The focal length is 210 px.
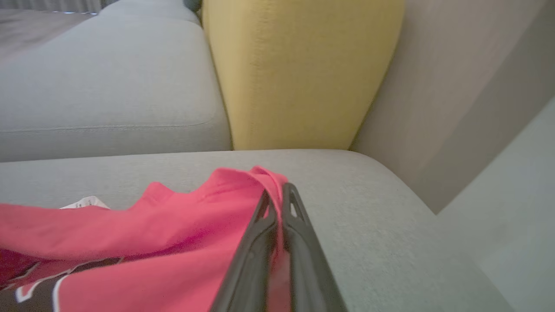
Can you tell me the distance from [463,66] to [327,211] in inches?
12.88

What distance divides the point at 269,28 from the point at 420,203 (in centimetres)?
37.7

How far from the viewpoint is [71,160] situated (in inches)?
11.61

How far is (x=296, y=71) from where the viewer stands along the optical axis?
0.381 metres

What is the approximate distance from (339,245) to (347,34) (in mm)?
345

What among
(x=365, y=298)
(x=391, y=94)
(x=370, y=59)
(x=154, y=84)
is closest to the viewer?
(x=365, y=298)

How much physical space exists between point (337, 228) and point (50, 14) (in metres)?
3.790

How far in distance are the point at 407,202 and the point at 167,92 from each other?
21.52 inches

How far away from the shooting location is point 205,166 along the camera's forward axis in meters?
0.318

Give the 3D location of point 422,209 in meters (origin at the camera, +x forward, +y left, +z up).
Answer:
(0.337, -0.232, -0.059)

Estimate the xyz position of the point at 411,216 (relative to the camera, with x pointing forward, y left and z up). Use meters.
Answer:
(0.315, -0.199, -0.065)

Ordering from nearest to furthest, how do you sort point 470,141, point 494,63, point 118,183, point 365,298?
point 365,298 < point 118,183 < point 494,63 < point 470,141

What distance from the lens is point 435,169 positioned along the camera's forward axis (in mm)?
407

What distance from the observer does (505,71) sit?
0.950ft

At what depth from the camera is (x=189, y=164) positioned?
0.316 meters

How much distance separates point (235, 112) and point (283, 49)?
0.593 feet

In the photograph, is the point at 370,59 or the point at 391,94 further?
the point at 391,94

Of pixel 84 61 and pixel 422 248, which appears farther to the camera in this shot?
pixel 84 61

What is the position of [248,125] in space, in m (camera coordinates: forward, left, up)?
(0.457, 0.062, 0.102)

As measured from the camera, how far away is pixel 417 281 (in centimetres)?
23.3

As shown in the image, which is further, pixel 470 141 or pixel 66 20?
pixel 66 20

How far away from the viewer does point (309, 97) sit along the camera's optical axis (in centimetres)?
42.1

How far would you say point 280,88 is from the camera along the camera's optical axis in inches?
15.60
